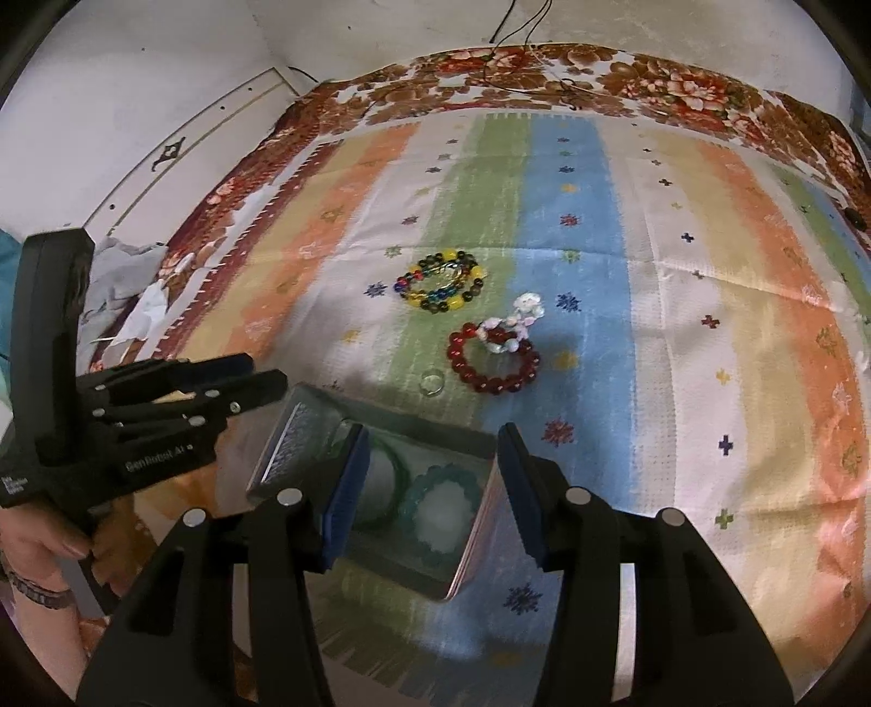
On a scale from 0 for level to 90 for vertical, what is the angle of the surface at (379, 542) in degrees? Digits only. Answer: 4
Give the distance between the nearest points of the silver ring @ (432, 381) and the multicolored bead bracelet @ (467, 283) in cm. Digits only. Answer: 6.1
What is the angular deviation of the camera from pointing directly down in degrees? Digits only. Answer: 33
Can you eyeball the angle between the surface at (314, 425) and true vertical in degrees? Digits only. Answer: 3
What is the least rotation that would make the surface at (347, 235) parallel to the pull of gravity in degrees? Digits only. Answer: 90
